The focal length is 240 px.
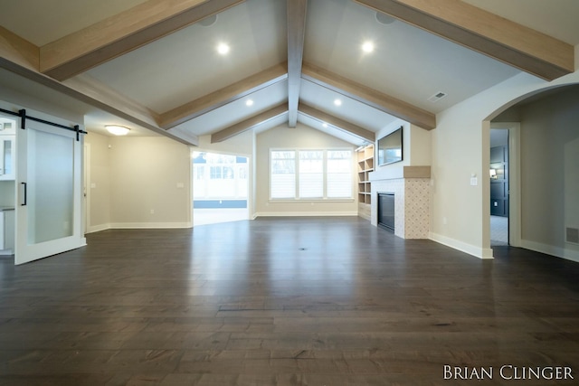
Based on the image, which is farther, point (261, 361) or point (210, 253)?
point (210, 253)

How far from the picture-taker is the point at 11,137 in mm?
4090

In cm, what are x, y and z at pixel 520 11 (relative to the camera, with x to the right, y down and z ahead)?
(226, -178, 237)

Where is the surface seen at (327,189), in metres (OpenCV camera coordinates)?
(1.46, -0.14, 9.20)

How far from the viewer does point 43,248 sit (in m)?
3.81

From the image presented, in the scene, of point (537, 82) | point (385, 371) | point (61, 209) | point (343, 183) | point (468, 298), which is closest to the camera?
point (385, 371)

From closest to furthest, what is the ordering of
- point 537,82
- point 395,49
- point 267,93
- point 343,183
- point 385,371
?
1. point 385,371
2. point 537,82
3. point 395,49
4. point 267,93
5. point 343,183

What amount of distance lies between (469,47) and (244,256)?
13.0 ft

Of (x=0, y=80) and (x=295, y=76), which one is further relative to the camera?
(x=295, y=76)

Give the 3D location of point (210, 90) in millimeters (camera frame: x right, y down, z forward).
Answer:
(-1543, -1992, 4727)

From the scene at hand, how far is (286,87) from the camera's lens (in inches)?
237

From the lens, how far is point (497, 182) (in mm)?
8844

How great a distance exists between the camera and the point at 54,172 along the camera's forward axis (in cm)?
405

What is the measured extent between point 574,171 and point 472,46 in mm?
2656

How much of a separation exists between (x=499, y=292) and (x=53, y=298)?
442 centimetres

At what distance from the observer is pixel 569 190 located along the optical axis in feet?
11.8

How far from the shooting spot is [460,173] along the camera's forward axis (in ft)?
13.5

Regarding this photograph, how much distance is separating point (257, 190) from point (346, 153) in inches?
145

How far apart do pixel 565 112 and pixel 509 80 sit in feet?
4.65

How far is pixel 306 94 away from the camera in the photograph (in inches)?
255

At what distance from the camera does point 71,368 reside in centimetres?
145

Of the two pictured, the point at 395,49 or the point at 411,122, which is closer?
the point at 395,49

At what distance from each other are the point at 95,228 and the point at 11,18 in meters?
5.35
